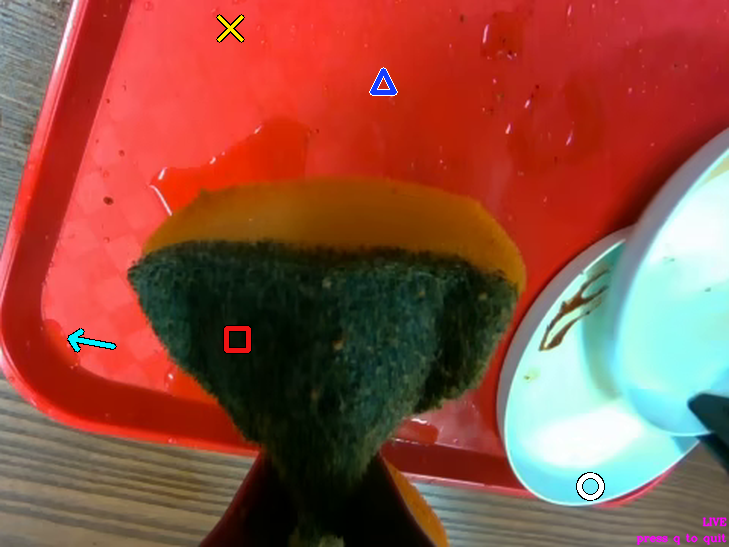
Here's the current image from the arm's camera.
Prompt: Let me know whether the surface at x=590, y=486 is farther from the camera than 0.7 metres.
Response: No.

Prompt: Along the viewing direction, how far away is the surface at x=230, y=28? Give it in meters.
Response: About 0.167 metres.

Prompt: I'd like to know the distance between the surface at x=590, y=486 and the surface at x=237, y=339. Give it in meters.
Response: About 0.320 metres.

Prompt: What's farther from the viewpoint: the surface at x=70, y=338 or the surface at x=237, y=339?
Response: The surface at x=70, y=338.

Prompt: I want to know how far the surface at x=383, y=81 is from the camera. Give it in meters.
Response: About 0.194 metres.

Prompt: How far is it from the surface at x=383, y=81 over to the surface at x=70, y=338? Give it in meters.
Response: About 0.158 metres.

